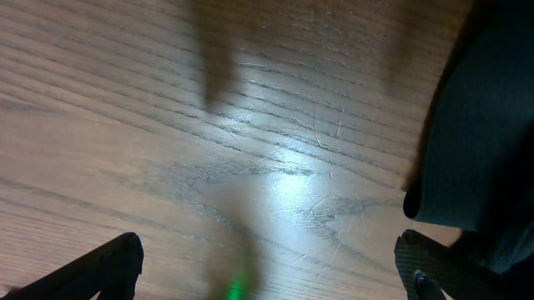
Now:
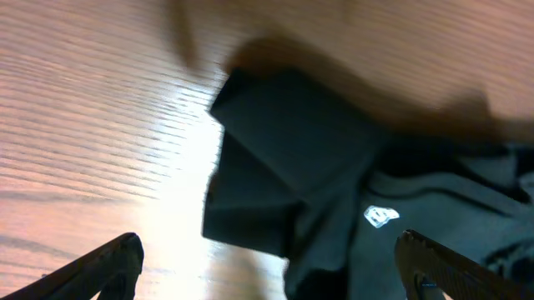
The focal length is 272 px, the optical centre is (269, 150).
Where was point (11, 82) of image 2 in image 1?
out of view
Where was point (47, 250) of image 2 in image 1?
out of view
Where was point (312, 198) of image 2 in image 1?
moved
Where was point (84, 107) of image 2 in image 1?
out of view
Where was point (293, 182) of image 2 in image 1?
moved
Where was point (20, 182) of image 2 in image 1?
out of view
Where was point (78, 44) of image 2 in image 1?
out of view
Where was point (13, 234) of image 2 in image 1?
out of view
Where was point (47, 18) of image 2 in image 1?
out of view
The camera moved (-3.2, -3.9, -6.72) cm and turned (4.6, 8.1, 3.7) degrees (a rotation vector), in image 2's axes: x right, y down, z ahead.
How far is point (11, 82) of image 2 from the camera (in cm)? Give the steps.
In image 1: out of view, so can't triangulate
Depth by eye ≈ 15.0 cm
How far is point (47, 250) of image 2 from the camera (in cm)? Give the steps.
In image 1: out of view, so can't triangulate
Depth by eye ≈ 20.8 cm
